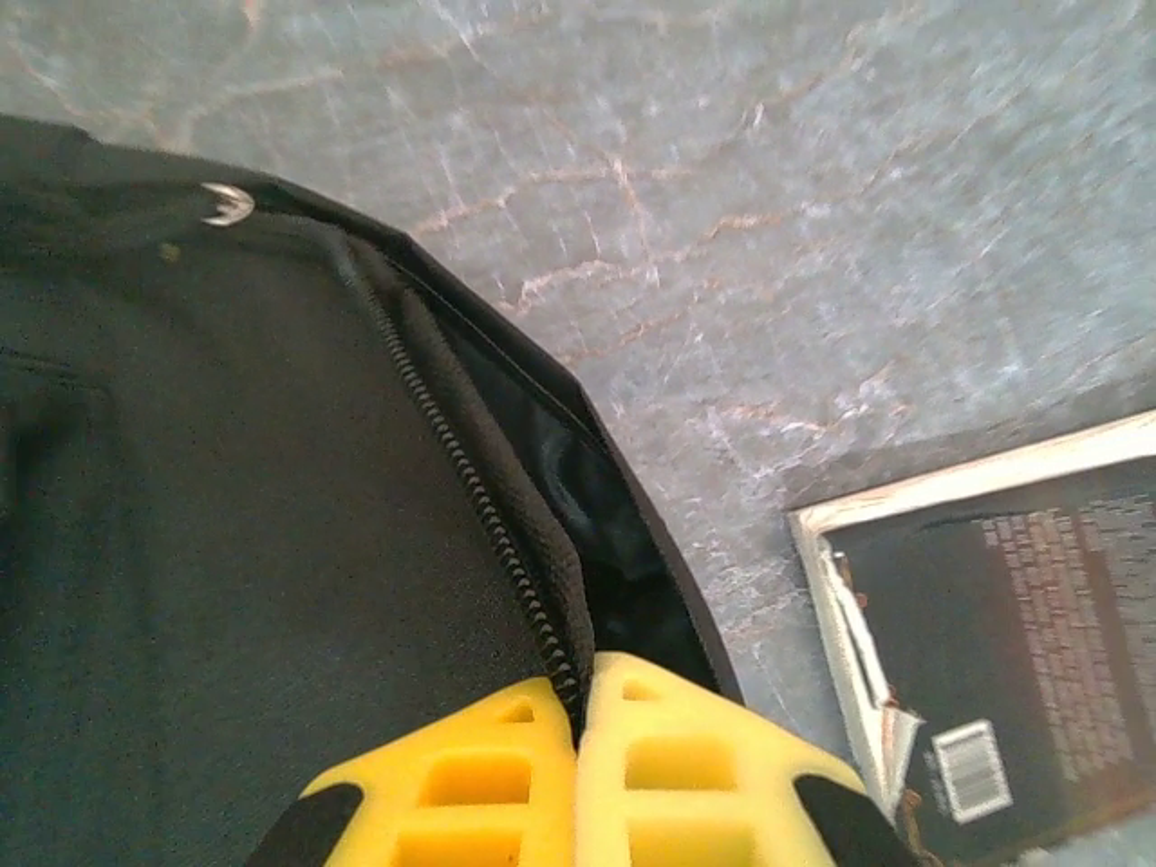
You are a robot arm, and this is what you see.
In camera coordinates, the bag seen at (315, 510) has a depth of 7.3 in.
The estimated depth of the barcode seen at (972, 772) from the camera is 10.0 in.
